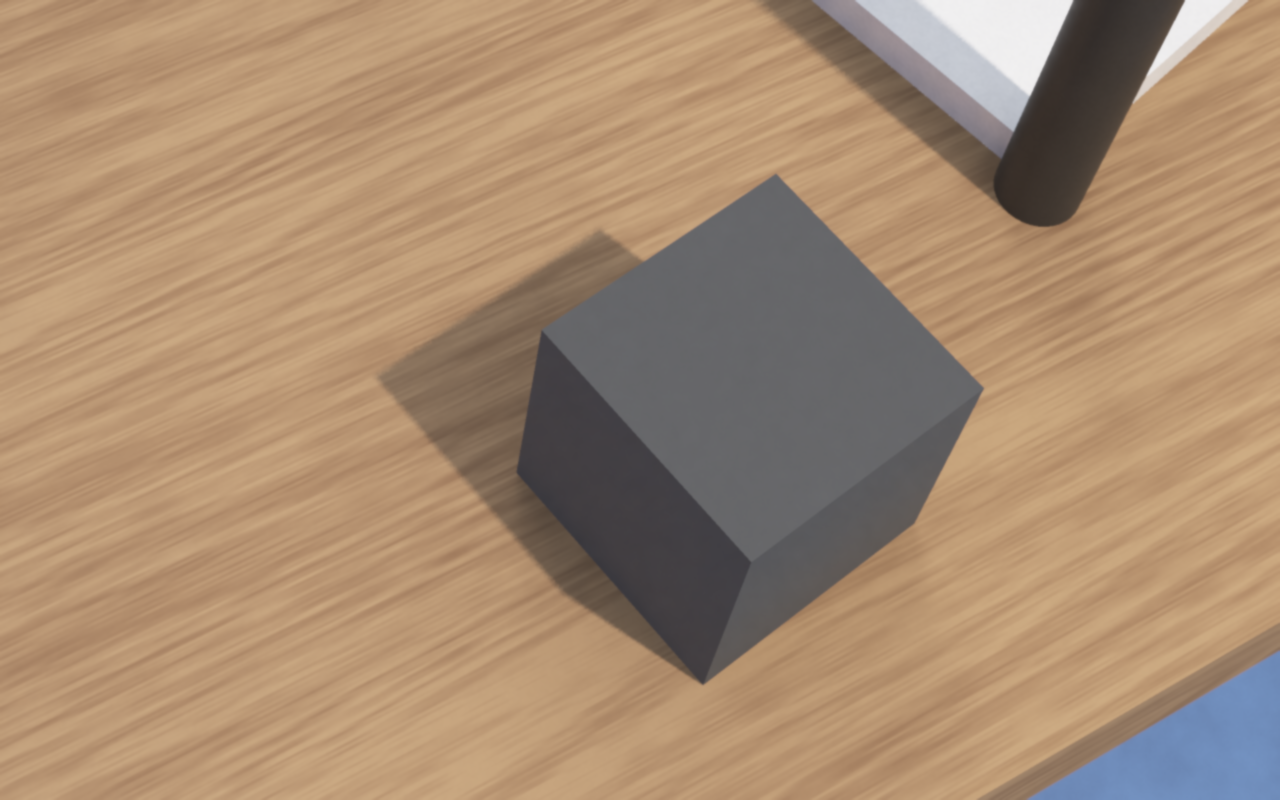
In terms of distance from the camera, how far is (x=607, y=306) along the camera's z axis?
0.352 metres

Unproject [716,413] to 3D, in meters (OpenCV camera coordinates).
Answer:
(0.011, 0.002, 0.346)

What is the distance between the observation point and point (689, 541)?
349mm

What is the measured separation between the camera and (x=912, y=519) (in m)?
0.390

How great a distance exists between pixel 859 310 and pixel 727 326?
2.0 cm

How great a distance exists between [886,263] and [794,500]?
0.087 metres

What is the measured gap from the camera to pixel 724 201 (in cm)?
41.9

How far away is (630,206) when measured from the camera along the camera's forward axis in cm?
41.6

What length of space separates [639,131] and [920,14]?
0.055 metres

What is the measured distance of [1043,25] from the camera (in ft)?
1.426

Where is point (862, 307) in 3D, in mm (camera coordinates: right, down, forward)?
(33, -14, 358)

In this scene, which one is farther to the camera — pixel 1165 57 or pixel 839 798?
pixel 1165 57

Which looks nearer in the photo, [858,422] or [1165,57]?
[858,422]

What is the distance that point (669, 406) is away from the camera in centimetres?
34.6

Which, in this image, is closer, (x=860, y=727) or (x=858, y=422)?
(x=858, y=422)

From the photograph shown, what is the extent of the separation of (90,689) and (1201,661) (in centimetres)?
17.3

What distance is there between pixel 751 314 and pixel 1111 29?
0.075 meters

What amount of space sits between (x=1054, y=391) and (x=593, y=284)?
0.259ft

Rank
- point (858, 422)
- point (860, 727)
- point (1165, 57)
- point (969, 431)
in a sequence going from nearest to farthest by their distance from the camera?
point (858, 422)
point (860, 727)
point (969, 431)
point (1165, 57)

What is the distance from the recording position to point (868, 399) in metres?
0.350

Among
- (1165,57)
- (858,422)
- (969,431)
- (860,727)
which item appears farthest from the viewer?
(1165,57)

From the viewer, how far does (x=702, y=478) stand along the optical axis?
0.341 metres

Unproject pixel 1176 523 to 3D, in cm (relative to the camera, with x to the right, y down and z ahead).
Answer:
(8.8, 2.0, 40.0)
